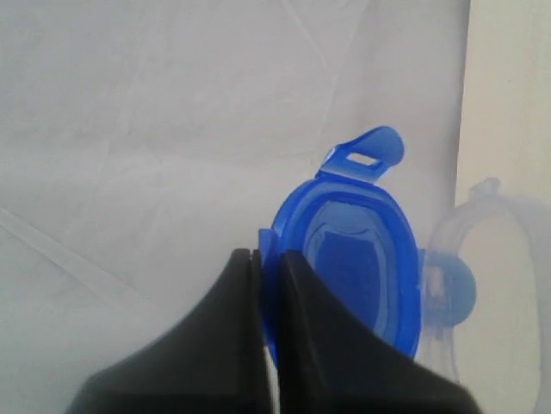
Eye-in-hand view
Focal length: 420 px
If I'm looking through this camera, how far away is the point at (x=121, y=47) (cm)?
roughly 55.2 cm
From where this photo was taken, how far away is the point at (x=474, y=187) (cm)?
roughly 48.5 cm
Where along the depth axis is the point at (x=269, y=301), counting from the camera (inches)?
roughly 4.0 in
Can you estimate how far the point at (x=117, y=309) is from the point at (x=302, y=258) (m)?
roughly 0.490 m
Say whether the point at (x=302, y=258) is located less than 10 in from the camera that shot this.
yes
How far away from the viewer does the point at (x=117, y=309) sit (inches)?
roughly 21.0 in
